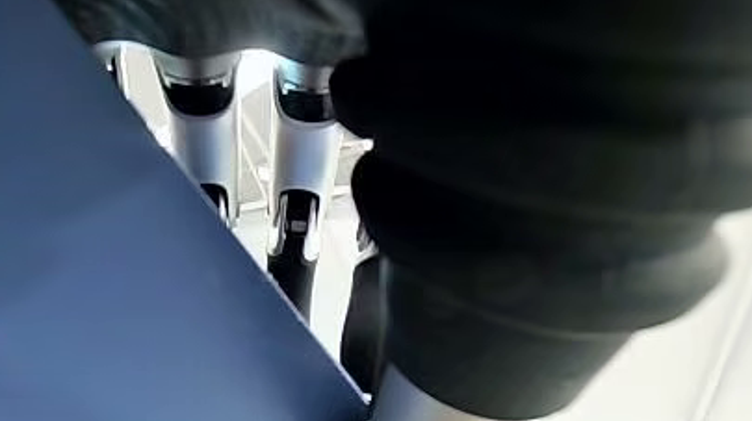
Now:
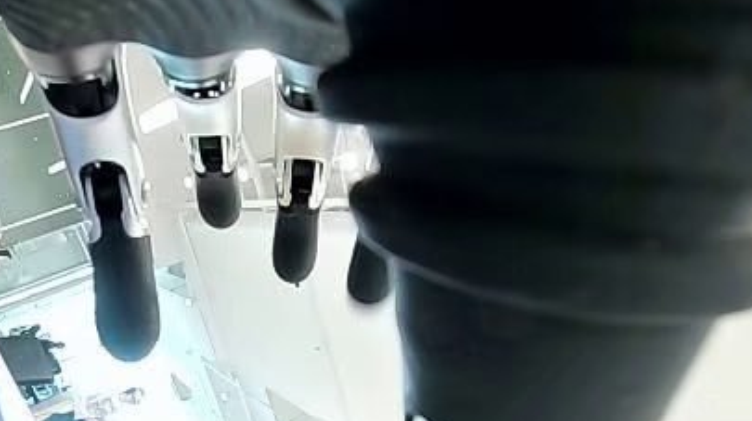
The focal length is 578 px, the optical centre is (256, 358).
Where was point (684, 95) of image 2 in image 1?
on the gripper
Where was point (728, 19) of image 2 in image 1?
on the gripper
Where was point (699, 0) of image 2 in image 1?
on the gripper
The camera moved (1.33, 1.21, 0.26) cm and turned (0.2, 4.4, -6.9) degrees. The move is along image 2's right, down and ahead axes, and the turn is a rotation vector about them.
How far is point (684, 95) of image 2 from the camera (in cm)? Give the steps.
In image 1: it moves with the camera, so can't triangulate
Depth by eye: about 4.4 cm
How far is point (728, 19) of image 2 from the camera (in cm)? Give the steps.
In image 1: it moves with the camera, so can't triangulate
Depth by eye: about 4.3 cm
